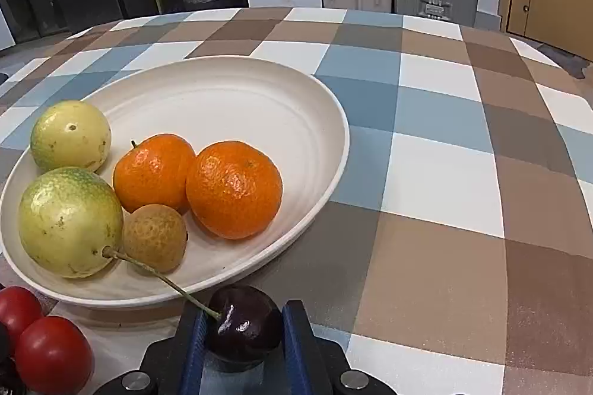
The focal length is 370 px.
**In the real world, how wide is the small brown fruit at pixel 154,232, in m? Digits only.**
0.026

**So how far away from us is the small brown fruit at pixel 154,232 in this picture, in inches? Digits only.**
5.5

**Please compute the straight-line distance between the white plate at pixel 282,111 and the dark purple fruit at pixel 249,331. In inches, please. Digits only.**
5.9

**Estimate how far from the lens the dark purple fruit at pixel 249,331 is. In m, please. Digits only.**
0.110

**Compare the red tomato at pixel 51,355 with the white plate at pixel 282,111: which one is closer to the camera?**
red tomato

